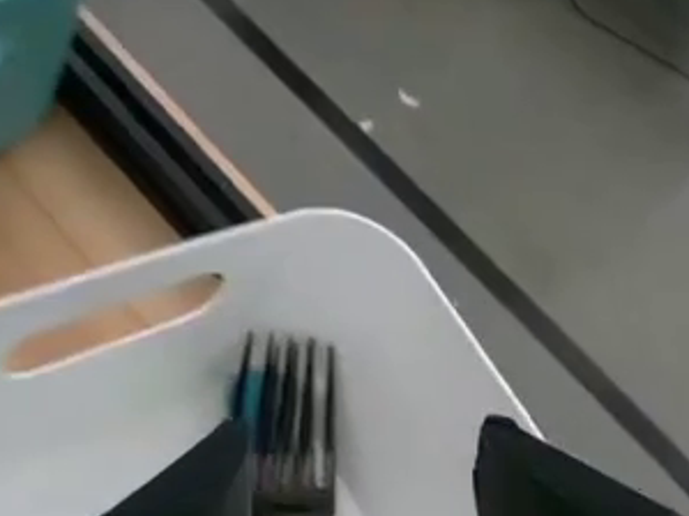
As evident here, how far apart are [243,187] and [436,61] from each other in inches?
65.65

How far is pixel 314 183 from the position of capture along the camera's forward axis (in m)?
1.464

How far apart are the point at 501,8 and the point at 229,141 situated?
1046 mm

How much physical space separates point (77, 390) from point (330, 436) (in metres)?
0.076

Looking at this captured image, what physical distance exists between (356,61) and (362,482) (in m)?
1.597

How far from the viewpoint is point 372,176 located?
5.058ft

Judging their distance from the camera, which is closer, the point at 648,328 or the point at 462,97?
the point at 648,328

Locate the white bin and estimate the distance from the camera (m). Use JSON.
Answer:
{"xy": [31, 399], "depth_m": 0.173}

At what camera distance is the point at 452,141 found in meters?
1.710

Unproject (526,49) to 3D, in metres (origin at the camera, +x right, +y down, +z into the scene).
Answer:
(0.479, -0.547, 2.055)

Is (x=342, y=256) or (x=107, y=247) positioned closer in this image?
(x=342, y=256)

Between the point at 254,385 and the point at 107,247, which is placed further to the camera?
the point at 107,247

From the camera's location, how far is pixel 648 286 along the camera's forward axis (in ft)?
5.542

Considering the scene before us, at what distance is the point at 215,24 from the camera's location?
162.8cm

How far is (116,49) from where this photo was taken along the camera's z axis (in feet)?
0.950

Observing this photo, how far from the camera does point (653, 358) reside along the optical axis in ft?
5.122

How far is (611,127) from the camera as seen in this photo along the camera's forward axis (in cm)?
199.7

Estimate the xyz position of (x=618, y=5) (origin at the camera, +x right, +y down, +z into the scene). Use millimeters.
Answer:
(840, -771, 2410)
